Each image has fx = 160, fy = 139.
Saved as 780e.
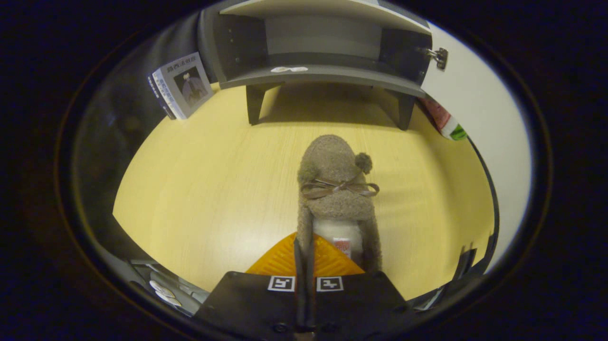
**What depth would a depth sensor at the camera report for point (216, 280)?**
139 millimetres from the camera.

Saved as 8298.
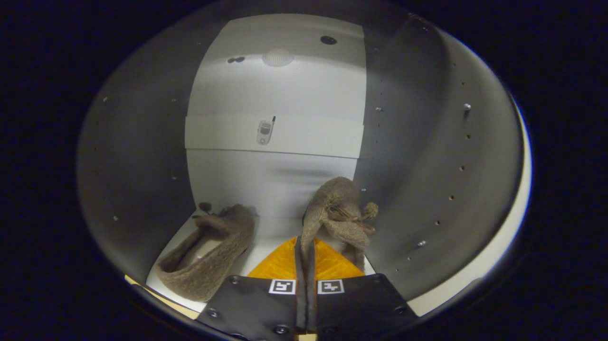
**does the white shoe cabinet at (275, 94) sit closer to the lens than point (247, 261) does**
No

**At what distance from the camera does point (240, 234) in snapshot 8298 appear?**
That's 186 millimetres.

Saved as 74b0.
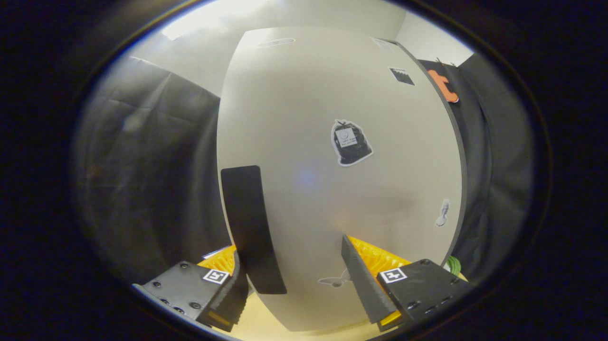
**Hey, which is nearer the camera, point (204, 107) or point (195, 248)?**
Pretty sure it's point (195, 248).

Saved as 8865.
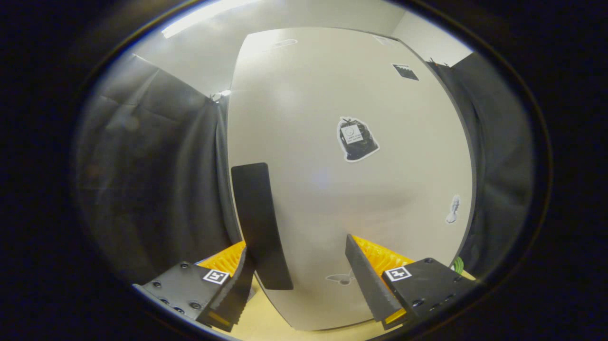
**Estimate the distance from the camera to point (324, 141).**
Point (324, 141) sits about 165 millimetres away.

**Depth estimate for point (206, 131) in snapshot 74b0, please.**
The camera is 781 millimetres from point (206, 131) in snapshot 74b0.

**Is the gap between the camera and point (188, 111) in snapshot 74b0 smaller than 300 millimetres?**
No

